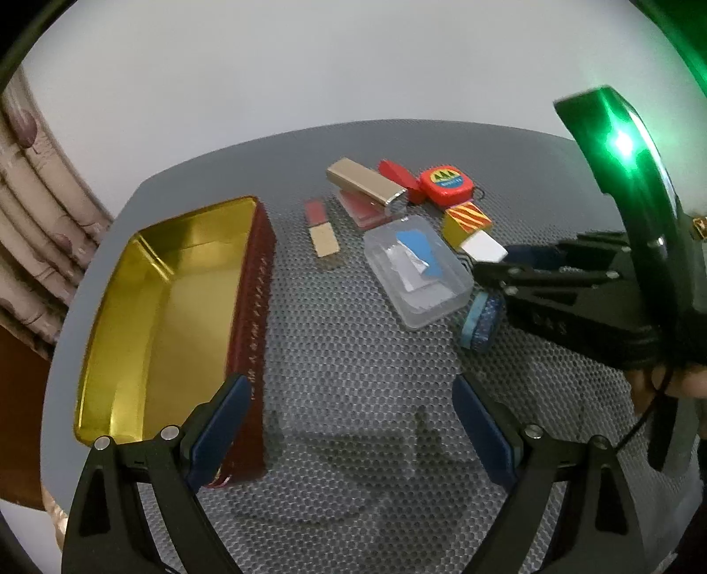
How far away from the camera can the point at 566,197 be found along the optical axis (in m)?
0.25

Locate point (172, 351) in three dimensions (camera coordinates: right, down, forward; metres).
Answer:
(-0.190, 0.057, 0.238)

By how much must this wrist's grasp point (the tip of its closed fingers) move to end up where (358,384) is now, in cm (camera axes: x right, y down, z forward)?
(0.5, 2.9, 6.2)

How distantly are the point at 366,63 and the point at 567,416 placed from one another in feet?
1.94

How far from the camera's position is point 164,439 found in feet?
0.20

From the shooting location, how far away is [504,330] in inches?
7.52

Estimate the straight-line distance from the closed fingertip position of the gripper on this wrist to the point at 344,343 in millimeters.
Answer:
80

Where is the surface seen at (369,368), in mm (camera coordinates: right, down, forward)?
(13, 53, 198)

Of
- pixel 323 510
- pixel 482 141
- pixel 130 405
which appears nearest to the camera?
pixel 323 510

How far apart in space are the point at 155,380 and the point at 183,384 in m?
0.05

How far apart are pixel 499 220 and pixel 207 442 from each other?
294 millimetres

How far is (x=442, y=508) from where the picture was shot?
0.13 meters

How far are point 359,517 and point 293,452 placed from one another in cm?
6.8

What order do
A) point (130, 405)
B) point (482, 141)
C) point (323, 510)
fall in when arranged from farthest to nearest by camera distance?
1. point (482, 141)
2. point (130, 405)
3. point (323, 510)

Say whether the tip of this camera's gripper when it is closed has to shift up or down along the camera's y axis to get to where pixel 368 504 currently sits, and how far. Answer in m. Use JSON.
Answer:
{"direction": "down", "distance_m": 0.103}

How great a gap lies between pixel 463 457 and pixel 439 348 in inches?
3.33

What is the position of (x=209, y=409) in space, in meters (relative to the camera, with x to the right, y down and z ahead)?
(-0.051, 0.041, 0.082)

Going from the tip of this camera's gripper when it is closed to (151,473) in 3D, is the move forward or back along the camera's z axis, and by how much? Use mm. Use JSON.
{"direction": "back", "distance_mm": 84}

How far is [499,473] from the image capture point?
6.2 centimetres

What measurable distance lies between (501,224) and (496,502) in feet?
0.82

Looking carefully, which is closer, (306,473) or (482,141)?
(306,473)

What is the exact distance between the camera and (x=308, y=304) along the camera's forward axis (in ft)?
0.77

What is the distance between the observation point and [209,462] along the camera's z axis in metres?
0.07

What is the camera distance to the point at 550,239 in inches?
8.82

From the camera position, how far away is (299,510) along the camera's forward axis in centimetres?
14.6

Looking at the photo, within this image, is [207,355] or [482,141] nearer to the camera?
[207,355]

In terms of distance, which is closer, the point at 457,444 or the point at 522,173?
the point at 457,444
